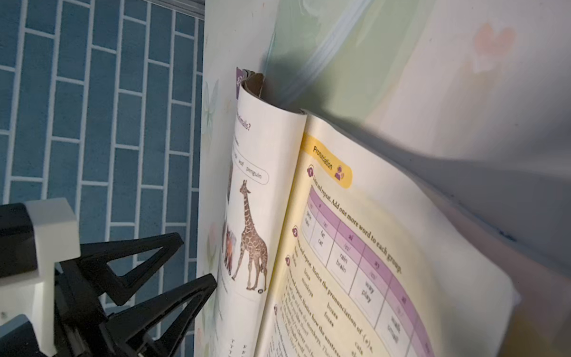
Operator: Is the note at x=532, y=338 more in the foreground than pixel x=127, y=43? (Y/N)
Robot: Y
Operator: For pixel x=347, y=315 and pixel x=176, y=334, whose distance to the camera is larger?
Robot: Pixel x=176, y=334, it's more distant.
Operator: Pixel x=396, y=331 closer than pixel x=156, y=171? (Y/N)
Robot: Y
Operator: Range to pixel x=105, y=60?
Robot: 605 millimeters or so.
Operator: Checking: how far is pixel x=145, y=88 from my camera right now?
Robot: About 624 millimeters.
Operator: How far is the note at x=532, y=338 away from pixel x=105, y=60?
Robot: It's about 679 millimeters.
